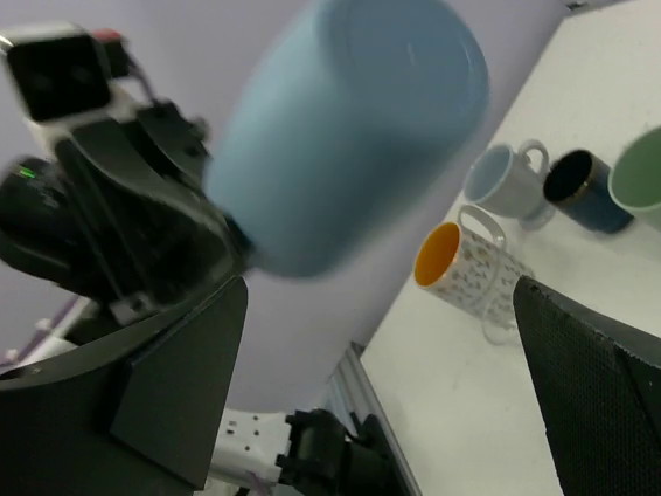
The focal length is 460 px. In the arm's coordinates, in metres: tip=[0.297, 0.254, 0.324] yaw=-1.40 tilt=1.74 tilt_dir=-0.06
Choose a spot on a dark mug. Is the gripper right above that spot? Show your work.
Dark mug: pixel (576, 185)
Going straight down, the gripper lands: right of the image
Offset right in the image ~ 0.009 m (as if seen from straight overhead; perspective puts the point's pixel left of the landing spot)
Offset up in the image ~ 0.310 m
Image right, in the arm's axes = (cos(yaw), sin(yaw)) = (cos(-1.40), sin(-1.40)) = (0.170, -0.985)
Image up, in the arm's axes = (-sin(yaw), cos(yaw)) = (0.985, 0.170)
Move = offset right * image right + offset up * image up = 0.009 * (0.170, -0.985) + 0.310 * (0.985, 0.170) = (0.307, 0.044) m
Goal = tip + move = (0.297, 0.254) + (0.307, 0.044) = (0.604, 0.298) m
Length of the move = sqrt(0.307**2 + 0.044**2) = 0.310 m
Lined up (within 0.02 m)? 0.310 >= 0.02, so no
